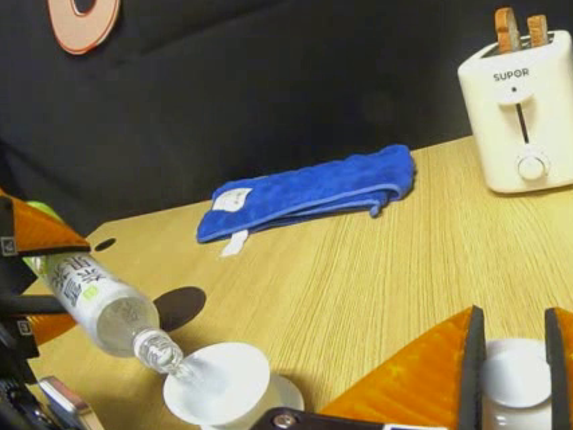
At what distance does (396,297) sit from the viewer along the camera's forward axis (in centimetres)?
35.9

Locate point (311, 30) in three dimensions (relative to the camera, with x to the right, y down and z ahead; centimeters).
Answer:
(2.1, -31.4, 61.8)

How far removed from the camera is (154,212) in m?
0.959

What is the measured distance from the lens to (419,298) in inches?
13.47

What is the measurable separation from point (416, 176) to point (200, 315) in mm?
371

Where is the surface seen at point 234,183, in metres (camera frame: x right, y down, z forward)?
(-0.100, -0.061, 0.814)

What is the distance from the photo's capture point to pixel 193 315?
1.560 ft

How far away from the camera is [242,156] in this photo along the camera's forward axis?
0.791 m

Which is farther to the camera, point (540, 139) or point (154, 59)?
point (154, 59)

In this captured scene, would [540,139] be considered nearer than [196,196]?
Yes

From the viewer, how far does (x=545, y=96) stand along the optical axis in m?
0.333

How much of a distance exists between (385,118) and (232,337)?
1.515 feet

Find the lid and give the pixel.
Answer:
(515,375)

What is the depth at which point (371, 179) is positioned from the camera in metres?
0.584

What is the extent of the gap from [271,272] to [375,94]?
358 mm

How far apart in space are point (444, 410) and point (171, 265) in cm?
59.4

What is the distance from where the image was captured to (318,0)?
586 mm

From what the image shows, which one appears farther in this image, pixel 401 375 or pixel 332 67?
pixel 332 67
